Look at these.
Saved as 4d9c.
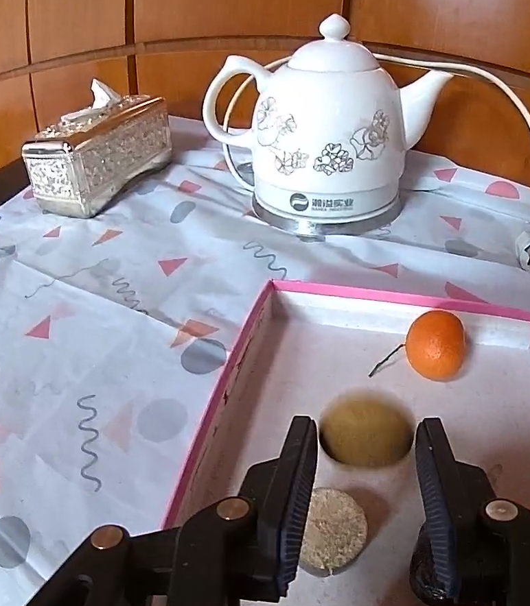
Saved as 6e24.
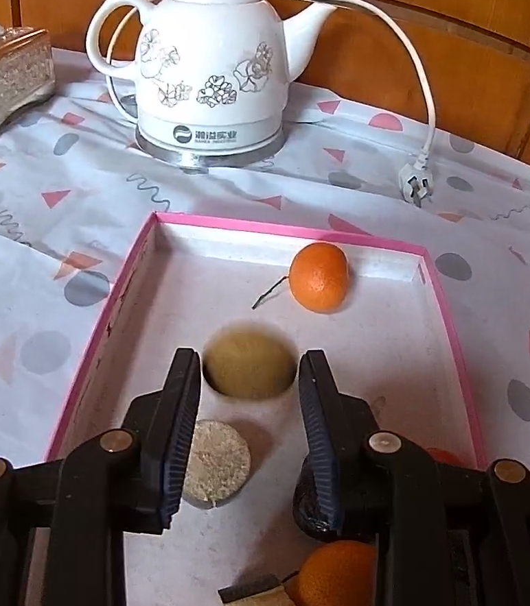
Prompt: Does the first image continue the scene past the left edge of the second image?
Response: yes

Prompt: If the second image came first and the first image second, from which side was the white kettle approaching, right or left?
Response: left

